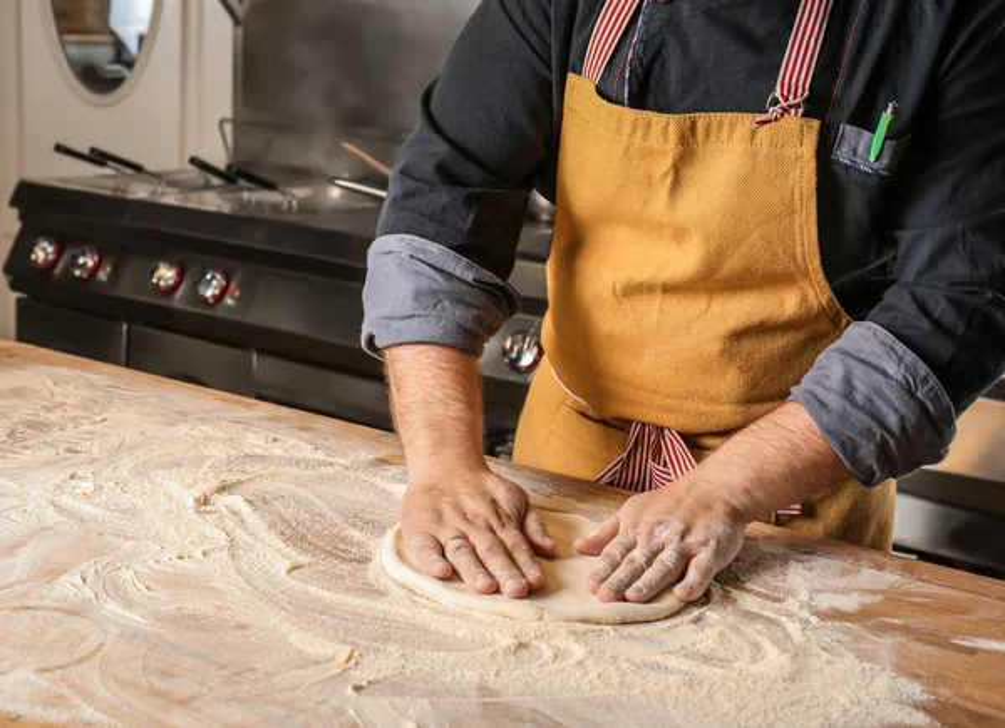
**camera to the pizza dough at (546, 598) distance pls**
1.48 m.

**Find the depth of the green pen at (881, 131).**
1.62 m.

**Looking at this photo, what's the depth of the shirt cuff at (878, 405)?**
1.59 m.

